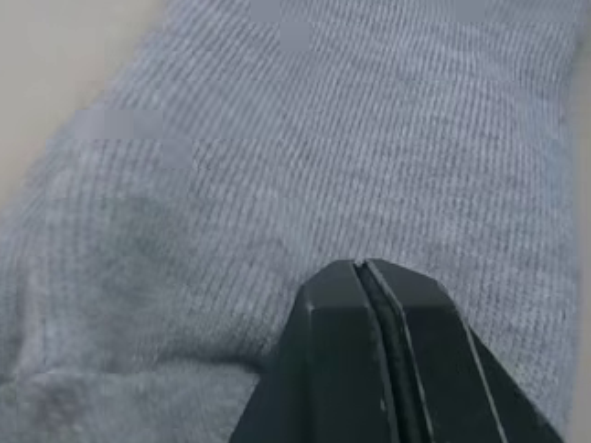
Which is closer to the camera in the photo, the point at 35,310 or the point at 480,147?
the point at 35,310

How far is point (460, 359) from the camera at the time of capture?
0.224 feet

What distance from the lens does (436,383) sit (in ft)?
0.213

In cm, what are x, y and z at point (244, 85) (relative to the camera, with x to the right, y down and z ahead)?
(-0.8, -2.2, 11.6)

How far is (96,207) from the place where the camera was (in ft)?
0.284

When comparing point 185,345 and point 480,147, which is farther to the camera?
point 480,147

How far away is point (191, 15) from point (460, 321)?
7.5cm

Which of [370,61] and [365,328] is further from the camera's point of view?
[370,61]

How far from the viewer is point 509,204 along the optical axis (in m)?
0.113

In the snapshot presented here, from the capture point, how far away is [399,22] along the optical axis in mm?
140

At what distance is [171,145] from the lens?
0.101 metres

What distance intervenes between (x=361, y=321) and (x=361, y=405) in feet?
0.037

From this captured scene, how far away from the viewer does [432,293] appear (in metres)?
0.078

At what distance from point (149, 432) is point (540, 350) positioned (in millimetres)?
54

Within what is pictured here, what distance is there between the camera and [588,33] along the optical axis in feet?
0.554

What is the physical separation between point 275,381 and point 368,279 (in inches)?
0.76

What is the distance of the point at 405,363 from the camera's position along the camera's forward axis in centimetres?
6.7

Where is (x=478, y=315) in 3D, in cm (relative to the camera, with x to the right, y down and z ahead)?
(2.5, 1.3, 9.9)

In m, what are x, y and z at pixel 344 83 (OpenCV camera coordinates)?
(0.008, -0.024, 0.125)

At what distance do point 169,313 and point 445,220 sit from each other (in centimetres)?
4.6

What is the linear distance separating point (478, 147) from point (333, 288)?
0.168ft
